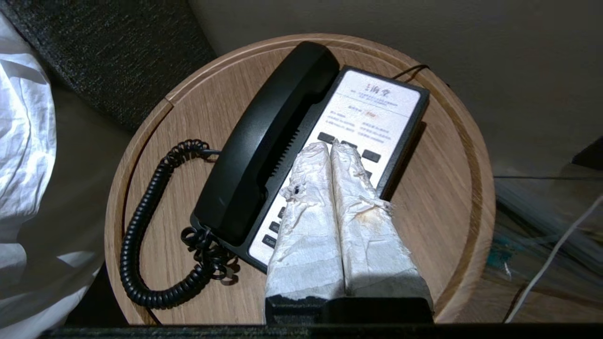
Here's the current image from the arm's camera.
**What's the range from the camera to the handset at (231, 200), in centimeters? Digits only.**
24.4

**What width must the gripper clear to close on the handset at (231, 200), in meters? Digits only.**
0.048

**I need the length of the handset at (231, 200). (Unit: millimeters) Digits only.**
196

